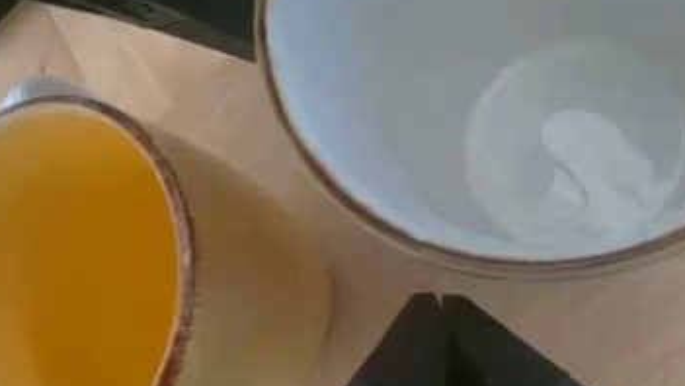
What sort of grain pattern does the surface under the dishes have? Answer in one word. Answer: Wood
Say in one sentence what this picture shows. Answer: A cream mug that looks orange inside stands beside a white bowl with a brown rim on a light wooden surface.
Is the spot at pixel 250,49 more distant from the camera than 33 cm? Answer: no
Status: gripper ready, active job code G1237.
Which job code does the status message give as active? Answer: The active job code is G1237.
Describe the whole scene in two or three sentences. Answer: A close view from above shows a pale mug with an orange interior or drink on the left and a white, brown-rimmed bowl at the upper right. Both rest on a light wooden surface. Dark gripper tips reach in from the bottom, and a dark object is partly visible at the top.
